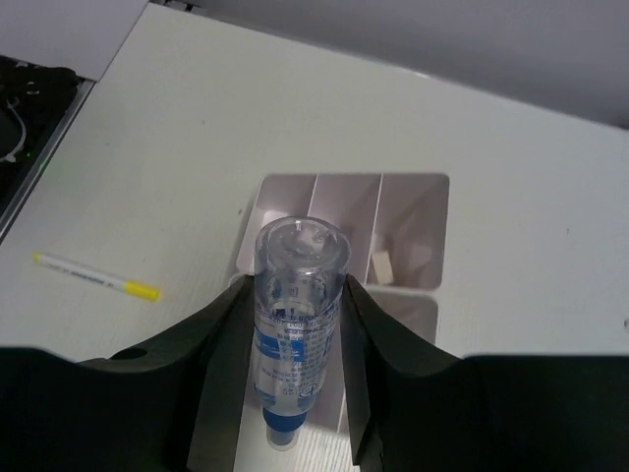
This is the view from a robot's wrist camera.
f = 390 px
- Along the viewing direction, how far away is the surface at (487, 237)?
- Its depth is about 42.4 cm.
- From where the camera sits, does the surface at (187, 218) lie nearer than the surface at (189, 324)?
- No
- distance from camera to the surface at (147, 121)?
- Close to 43.0 cm.
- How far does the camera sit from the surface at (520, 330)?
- I'd estimate 38.9 cm.
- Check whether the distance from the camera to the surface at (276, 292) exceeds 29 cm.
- No
